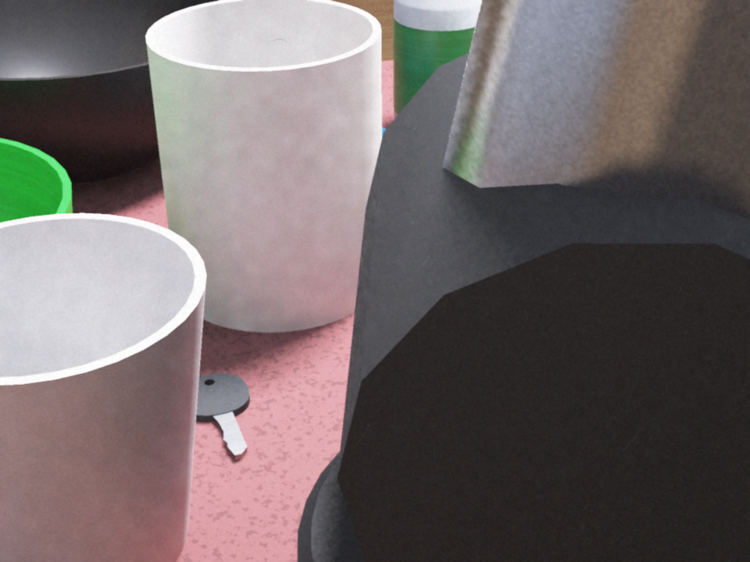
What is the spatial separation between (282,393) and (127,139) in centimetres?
18.1

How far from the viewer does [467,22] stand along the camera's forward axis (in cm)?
57.5

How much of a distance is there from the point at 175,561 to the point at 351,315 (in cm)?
15.0

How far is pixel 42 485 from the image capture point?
29.1 cm

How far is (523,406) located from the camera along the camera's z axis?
0.212 meters

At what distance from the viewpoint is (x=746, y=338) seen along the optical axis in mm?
202

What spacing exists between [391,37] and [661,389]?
114.24 inches

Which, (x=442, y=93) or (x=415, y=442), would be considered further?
(x=442, y=93)

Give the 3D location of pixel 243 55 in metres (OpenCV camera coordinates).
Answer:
(-0.057, -0.097, 0.483)

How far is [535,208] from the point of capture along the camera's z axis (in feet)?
0.690

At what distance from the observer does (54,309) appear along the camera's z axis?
0.352m

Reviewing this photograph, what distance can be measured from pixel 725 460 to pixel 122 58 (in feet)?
1.682

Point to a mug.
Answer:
(269, 152)

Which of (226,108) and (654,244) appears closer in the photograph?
(654,244)

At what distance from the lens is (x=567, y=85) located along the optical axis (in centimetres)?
20.7

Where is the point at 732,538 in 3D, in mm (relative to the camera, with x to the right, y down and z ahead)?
(72, 52, 226)

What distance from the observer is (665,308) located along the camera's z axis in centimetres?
19.9
